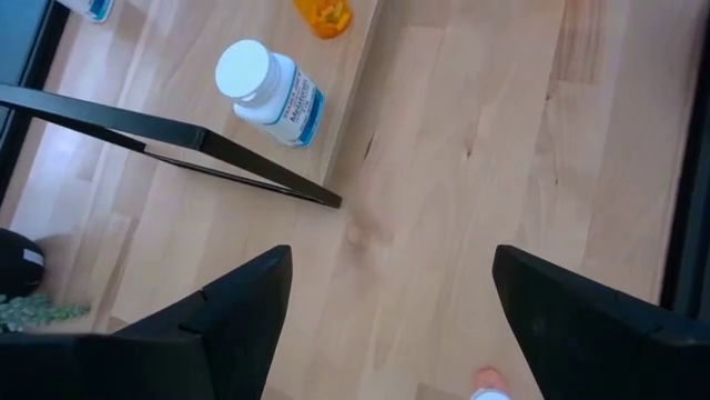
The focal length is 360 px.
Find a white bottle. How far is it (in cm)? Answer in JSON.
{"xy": [260, 78], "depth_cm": 22.0}
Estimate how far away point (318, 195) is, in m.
0.279
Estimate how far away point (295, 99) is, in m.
0.254
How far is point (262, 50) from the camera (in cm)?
22.3
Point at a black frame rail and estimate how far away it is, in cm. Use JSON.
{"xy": [92, 118], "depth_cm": 18.1}
